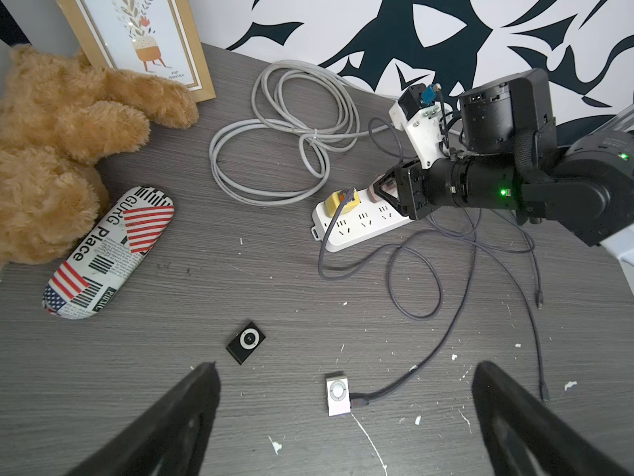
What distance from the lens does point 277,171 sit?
0.456m

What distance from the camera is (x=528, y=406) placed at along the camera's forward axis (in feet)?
0.207

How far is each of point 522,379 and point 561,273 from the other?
25.8 centimetres

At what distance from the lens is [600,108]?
621 millimetres

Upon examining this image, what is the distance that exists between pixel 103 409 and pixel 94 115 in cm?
29.8

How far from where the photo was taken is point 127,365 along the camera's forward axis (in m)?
0.322

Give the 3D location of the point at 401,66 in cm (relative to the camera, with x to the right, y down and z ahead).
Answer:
(18.6, -35.0, 55.6)

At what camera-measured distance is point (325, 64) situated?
560mm

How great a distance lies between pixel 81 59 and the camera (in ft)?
1.233

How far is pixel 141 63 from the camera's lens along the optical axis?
15.88 inches

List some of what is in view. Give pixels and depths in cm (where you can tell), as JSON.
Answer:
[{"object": "teddy bear", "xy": [44, 165], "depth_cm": 29.7}, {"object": "printed glasses case", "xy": [106, 252]}]

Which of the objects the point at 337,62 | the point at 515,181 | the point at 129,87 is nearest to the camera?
the point at 515,181

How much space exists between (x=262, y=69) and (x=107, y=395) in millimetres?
534

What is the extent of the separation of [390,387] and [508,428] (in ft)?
1.120

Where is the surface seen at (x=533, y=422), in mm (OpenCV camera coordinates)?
(51, 41, 59)

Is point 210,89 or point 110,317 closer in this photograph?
point 110,317

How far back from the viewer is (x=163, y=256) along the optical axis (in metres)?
0.371

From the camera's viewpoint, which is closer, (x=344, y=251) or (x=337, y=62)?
(x=344, y=251)
